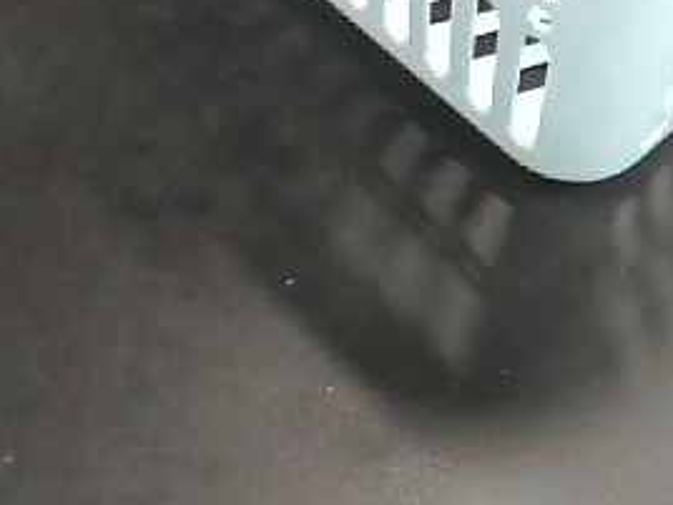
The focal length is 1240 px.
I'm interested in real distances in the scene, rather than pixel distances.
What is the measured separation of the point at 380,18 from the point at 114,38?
0.09 m

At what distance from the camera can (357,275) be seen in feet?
1.11

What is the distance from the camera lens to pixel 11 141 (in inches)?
14.32

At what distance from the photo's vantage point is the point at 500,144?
13.58 inches

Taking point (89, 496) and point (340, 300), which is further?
point (340, 300)

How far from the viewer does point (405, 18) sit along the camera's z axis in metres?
0.35

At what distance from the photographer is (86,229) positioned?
1.143ft

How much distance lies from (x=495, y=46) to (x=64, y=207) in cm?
12.8

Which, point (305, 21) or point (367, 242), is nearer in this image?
point (367, 242)

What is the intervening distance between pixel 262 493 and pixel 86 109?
0.13 m

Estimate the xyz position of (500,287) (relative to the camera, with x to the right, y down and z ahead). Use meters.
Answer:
(0.045, 0.010, 0.337)

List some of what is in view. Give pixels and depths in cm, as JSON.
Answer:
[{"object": "bare dark table", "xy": [21, 375], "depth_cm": 32.7}, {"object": "basket", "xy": [596, 23], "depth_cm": 28.6}]

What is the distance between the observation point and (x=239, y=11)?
1.270 ft

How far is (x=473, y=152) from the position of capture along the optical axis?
1.182 feet

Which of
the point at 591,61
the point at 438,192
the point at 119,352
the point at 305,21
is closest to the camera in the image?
the point at 591,61

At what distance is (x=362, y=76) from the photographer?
0.37 meters

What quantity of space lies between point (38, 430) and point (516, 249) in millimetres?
134

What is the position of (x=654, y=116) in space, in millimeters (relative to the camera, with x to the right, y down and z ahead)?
(85, -36, 324)
